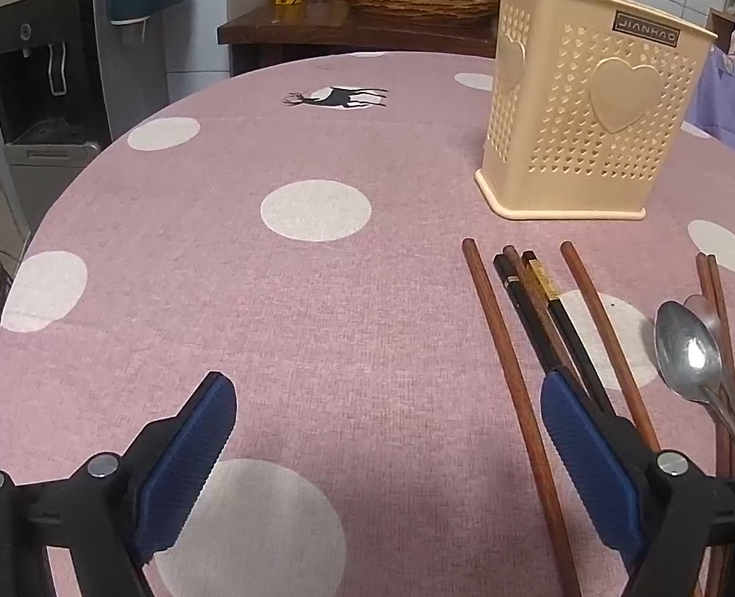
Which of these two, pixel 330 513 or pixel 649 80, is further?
pixel 649 80

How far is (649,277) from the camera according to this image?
0.808 feet

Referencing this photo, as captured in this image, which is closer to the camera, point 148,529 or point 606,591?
point 148,529

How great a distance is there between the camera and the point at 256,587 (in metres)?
0.127

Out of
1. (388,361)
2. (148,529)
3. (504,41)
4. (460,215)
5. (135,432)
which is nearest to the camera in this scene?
(148,529)

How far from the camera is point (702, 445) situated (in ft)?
0.531

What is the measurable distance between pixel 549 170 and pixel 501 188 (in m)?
0.034

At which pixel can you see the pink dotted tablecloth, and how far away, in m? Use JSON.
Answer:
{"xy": [271, 289], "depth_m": 0.229}

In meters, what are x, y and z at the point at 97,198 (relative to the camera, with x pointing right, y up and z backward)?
(-0.204, 0.070, -0.283)

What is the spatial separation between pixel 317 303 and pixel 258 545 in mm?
122

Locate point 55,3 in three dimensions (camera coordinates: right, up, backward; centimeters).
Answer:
(-54.5, 47.7, -48.7)

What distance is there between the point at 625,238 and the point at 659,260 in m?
0.031

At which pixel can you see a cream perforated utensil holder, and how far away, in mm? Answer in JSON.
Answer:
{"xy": [590, 101], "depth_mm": 222}

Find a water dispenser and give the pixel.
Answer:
(46,43)

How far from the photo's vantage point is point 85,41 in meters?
0.559

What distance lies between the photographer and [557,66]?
20.5 centimetres

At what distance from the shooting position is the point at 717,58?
1.948 ft

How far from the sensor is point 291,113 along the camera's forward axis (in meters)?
0.390

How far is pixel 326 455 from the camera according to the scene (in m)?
0.167

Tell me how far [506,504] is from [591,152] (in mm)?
219
